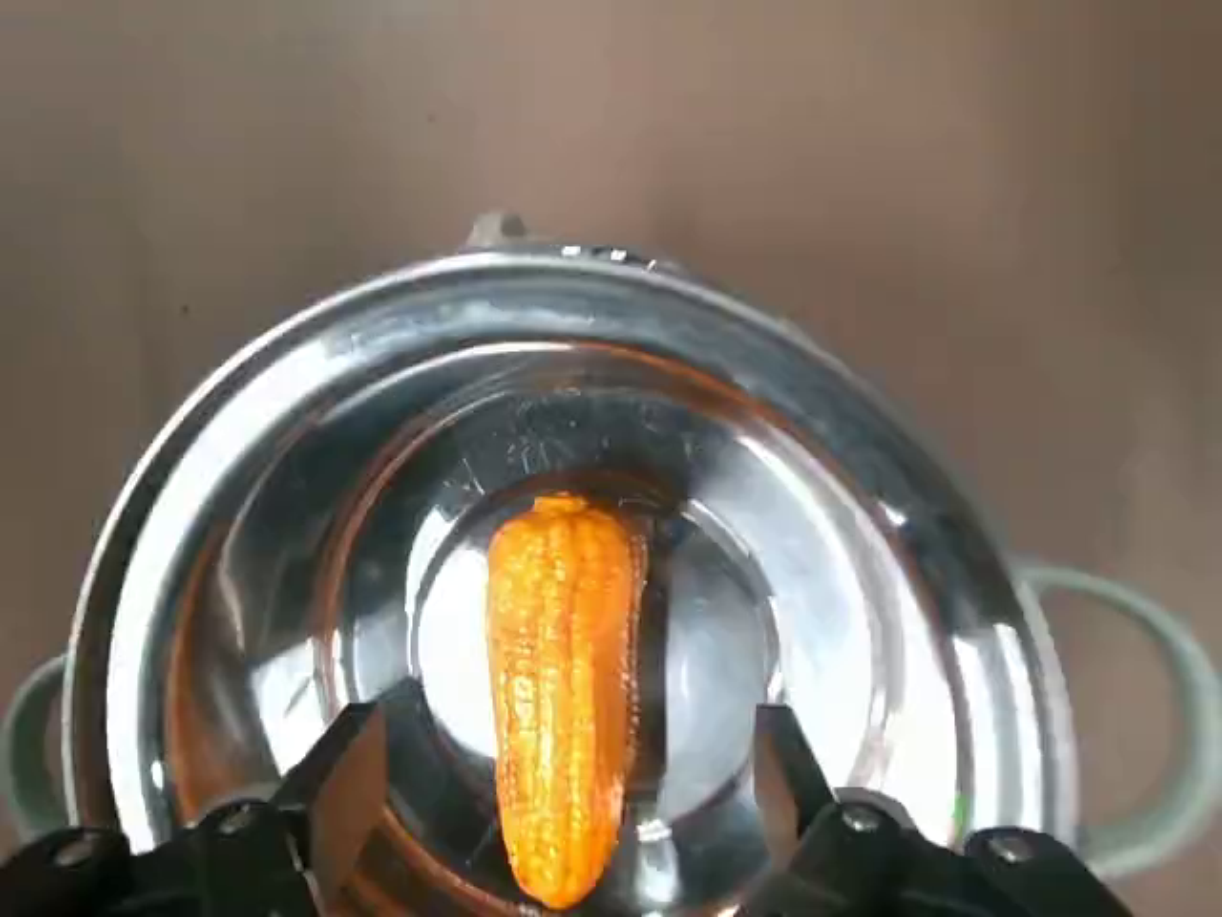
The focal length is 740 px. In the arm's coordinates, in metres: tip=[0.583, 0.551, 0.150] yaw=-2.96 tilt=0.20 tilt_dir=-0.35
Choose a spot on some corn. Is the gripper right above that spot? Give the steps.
Corn: at (564, 652)
Spot straight below the gripper: (620, 646)
Offset right in the image ≈ -0.014 m
Offset up in the image ≈ 0.000 m
Image right, in the arm's axes = (cos(yaw), sin(yaw)) = (cos(-2.96), sin(-2.96)) = (-0.984, -0.181)
Image up, in the arm's axes = (-sin(yaw), cos(yaw)) = (0.181, -0.984)
Move = offset right * image right + offset up * image up = -0.014 * (-0.984, -0.181) + 0.000 * (0.181, -0.984) = (0.014, 0.003) m
Target = tip + move = (0.583, 0.551) + (0.014, 0.003) = (0.597, 0.554) m
Distance to move = sqrt(0.014^2 + 0.003^2) = 0.014 m
Lined up (within 0.02 m)? 0.014 < 0.02, so yes
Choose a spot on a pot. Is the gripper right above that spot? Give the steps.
Pot: at (251, 497)
Spot straight below the gripper: (620, 646)
Offset right in the image ≈ -0.098 m
Offset up in the image ≈ 0.044 m
Image right, in the arm's axes = (cos(yaw), sin(yaw)) = (cos(-2.96), sin(-2.96)) = (-0.984, -0.181)
Image up, in the arm's axes = (-sin(yaw), cos(yaw)) = (0.181, -0.984)
Move = offset right * image right + offset up * image up = -0.098 * (-0.984, -0.181) + 0.044 * (0.181, -0.984) = (0.104, -0.026) m
Target = tip + move = (0.583, 0.551) + (0.104, -0.026) = (0.687, 0.525) m
Distance to move = sqrt(0.104^2 + (-0.026)^2) = 0.107 m
Lined up (within 0.02 m)? 0.107 >= 0.02, so no
